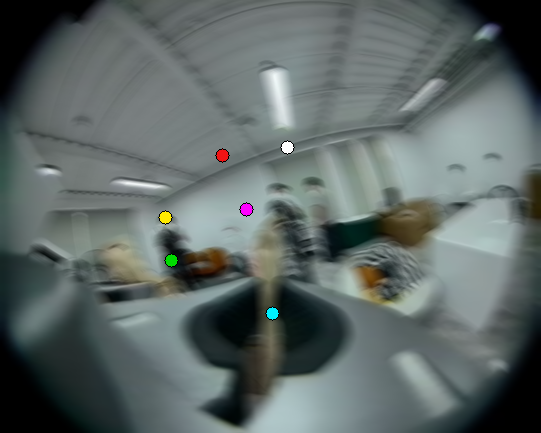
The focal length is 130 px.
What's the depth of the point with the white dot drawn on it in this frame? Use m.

3.26

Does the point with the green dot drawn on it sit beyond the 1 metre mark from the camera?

yep

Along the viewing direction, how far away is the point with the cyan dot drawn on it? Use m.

0.10

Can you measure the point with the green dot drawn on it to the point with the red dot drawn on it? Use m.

2.69

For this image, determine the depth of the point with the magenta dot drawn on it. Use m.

3.46

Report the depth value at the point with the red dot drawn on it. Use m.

2.96

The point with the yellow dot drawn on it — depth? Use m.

2.26

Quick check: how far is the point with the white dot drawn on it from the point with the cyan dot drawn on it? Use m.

3.77

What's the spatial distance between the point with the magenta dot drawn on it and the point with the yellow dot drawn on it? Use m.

1.96

